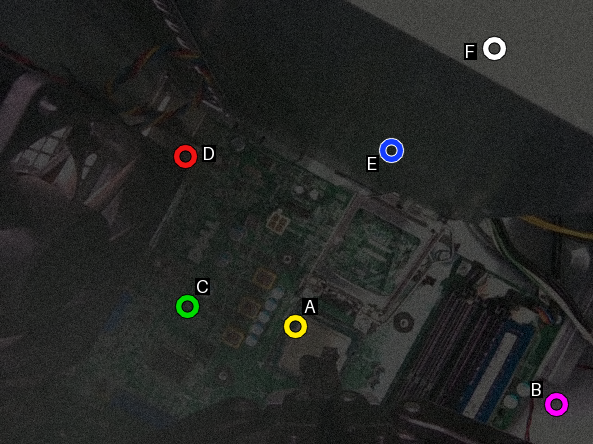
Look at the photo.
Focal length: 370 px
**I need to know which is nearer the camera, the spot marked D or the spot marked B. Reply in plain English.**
The nearer one is the spot marked D.

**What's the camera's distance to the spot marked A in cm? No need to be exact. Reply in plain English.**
About 20 cm.

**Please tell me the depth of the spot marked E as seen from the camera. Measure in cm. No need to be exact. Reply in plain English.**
I'd say 13 cm.

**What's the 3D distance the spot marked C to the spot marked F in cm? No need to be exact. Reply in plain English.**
Looks like 19 cm.

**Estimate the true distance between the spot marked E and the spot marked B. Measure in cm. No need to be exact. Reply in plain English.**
Roughly 20 cm.

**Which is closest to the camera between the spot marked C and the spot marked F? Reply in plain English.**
Closer: the spot marked F

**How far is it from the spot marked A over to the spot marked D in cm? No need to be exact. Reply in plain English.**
Around 11 cm, point to point.

